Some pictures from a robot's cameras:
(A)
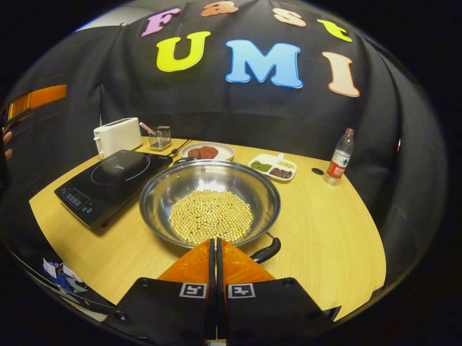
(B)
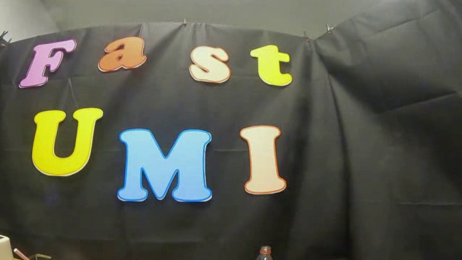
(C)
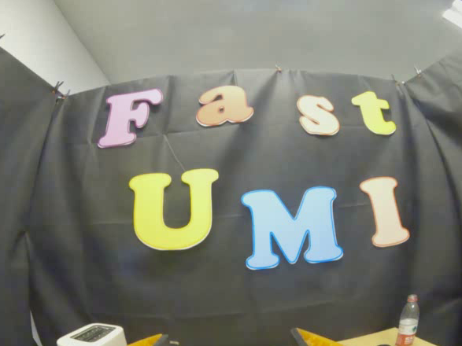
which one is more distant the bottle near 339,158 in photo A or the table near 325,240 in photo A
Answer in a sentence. Of the bottle near 339,158 in photo A and the table near 325,240 in photo A, the more distant from the viewpoint is the bottle.
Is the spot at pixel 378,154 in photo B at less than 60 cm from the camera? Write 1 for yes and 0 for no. 0
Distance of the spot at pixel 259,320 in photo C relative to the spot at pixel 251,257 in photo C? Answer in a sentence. The spot at pixel 251,257 in photo C and the spot at pixel 259,320 in photo C are 27.7 cm apart.
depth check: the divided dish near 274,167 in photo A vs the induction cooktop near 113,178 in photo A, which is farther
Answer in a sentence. Given the divided dish near 274,167 in photo A and the induction cooktop near 113,178 in photo A, the farther one from the lens is the divided dish.
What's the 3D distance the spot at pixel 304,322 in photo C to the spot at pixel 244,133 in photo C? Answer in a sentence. In the real scene, the spot at pixel 304,322 in photo C and the spot at pixel 244,133 in photo C are separated by 88.7 cm, point to point.
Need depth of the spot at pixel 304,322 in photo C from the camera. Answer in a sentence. The spot at pixel 304,322 in photo C sits 73.9 cm from the camera.
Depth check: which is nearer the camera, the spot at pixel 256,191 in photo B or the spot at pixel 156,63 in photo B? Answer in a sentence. Checking the spot at pixel 256,191 in photo B against the spot at pixel 156,63 in photo B, the one with less depth is the spot at pixel 256,191 in photo B.
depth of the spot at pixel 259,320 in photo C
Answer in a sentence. From the lens, the spot at pixel 259,320 in photo C is about 75.5 cm away.
